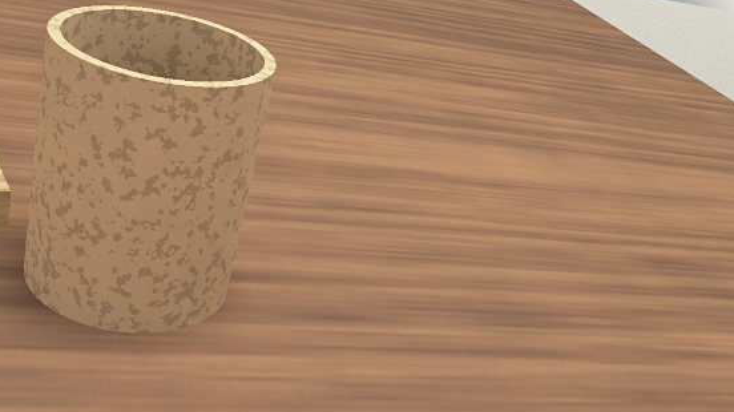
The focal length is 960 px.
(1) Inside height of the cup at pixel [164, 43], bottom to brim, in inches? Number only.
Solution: 3
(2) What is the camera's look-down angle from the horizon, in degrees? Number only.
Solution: 25
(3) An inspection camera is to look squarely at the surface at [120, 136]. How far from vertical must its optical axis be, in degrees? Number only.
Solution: 90
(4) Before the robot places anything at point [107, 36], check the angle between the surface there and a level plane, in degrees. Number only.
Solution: 90
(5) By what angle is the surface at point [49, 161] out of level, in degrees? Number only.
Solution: 90
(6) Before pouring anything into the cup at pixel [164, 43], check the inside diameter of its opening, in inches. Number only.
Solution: 2
